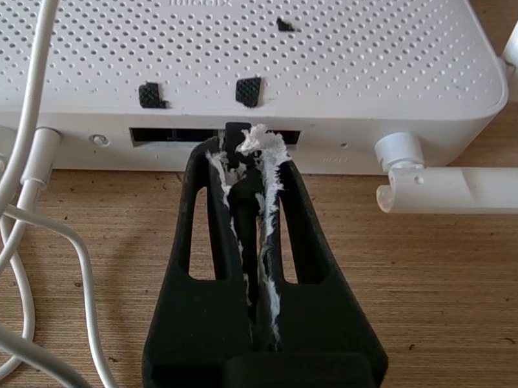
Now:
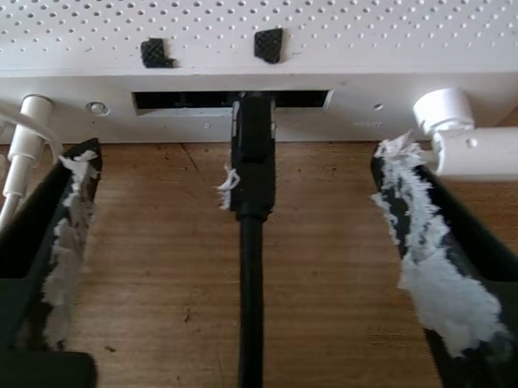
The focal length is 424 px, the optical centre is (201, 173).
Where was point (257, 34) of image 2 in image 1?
[239, 81]
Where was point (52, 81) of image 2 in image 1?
[61, 116]
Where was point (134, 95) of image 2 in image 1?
[132, 130]
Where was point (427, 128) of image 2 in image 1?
[385, 166]
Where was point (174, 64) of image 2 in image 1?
[167, 105]
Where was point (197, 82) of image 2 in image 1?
[186, 121]
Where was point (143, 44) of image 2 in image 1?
[141, 87]
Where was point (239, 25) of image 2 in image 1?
[224, 73]
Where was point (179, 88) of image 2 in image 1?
[170, 125]
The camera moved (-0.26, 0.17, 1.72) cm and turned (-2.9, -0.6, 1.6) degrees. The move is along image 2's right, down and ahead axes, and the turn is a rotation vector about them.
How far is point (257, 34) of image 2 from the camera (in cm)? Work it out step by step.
Same point in image 1: (239, 81)
Lens distortion: small
Corrected for the turn = (239, 81) rotated by (2.9, 0.6, -1.6) degrees = (241, 57)
Shift in y = 57 - 34 = 23 px
Pixels from centre = 57 - 173 = -116 px
Depth = (focal length * move down - pixels from centre * move ahead) / shift = (424 * 0.17 - (-116) * 1.72) / 23 = (72.08 - (-199.52)) / 23 = 271.6 / 23 = 11.8 cm
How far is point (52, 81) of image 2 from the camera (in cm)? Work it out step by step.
Same point in image 1: (61, 116)
Lens distortion: small
Corrected for the turn = (61, 116) rotated by (2.9, 0.6, -1.6) degrees = (63, 98)
Shift in y = 98 - 81 = 17 px
Pixels from centre = 98 - 173 = -75 px
Depth = (focal length * move down - pixels from centre * move ahead) / shift = (424 * 0.17 - (-75) * 1.72) / 17 = (72.08 - (-129)) / 17 = 201.08 / 17 = 11.8 cm
